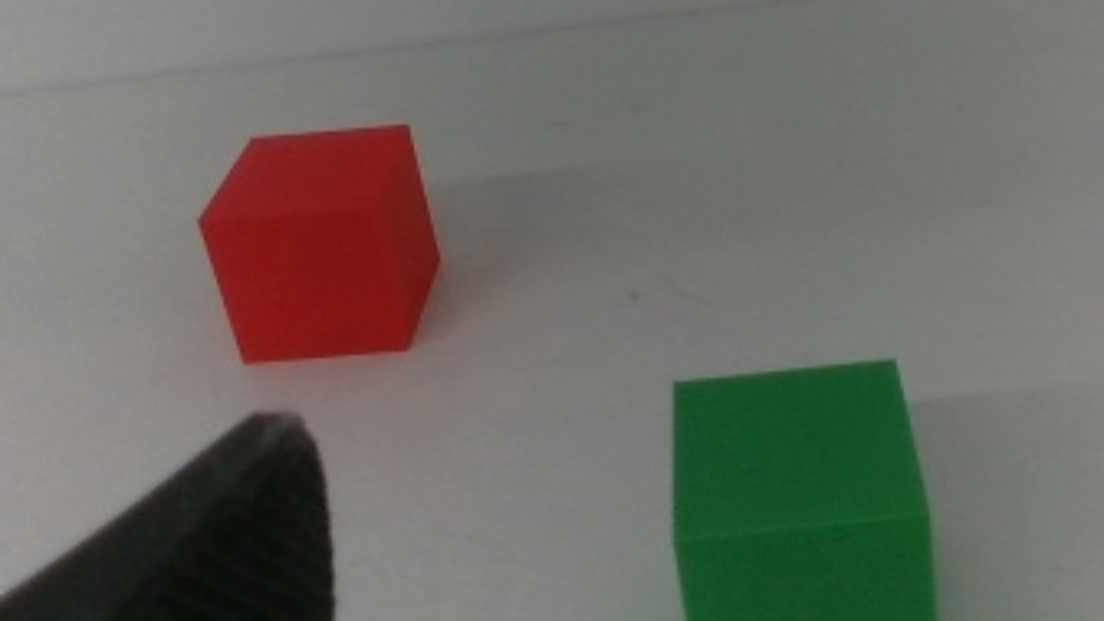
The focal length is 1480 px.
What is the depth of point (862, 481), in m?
0.284
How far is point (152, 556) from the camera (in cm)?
9.0
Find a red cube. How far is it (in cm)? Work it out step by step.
Pixel: (317, 215)
Edge pixels: (207, 253), (433, 235)
Apparent size = sqrt((433 - 207)^2 + (253 - 235)^2) = 227 px
Actual size ≈ 6.8 cm
Distance = focal length * actual size / apparent size = 1480 * 6.8 / 227 = 44.3 cm
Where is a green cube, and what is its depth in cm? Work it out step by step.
Pixel: (800, 491)
Edge pixels: (675, 548), (927, 529)
Apparent size = sqrt((927 - 675)^2 + (548 - 529)^2) = 253 px
Actual size ≈ 4.7 cm
Distance = focal length * actual size / apparent size = 1480 * 4.7 / 253 = 27.5 cm
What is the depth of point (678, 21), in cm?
63.6
